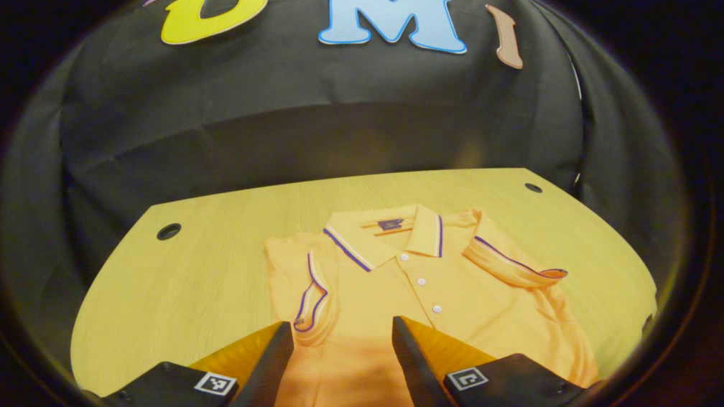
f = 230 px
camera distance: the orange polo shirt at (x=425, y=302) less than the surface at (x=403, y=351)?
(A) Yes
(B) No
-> (B)
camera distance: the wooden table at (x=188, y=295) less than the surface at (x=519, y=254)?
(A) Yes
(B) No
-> (A)
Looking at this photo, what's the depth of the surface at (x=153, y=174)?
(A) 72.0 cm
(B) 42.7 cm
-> (B)
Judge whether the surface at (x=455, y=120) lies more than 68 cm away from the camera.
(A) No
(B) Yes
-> (A)
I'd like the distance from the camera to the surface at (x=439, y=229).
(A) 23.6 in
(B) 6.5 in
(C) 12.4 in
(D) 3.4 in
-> (C)
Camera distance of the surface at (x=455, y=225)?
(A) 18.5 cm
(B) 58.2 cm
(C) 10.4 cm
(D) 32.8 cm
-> (D)
